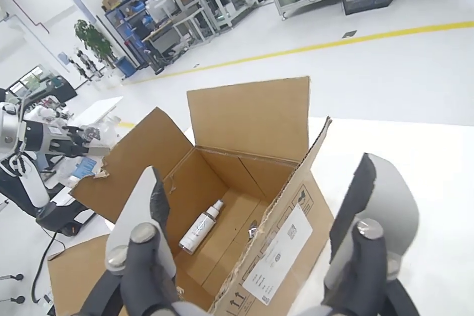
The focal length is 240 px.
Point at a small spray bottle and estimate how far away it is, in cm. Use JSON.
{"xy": [204, 223], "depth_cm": 54.0}
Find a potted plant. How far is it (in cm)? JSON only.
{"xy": [86, 32], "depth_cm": 497.7}
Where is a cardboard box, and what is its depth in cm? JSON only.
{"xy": [251, 159], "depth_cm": 41.8}
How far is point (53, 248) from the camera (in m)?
2.044
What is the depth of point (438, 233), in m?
0.346
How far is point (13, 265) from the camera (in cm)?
213.0
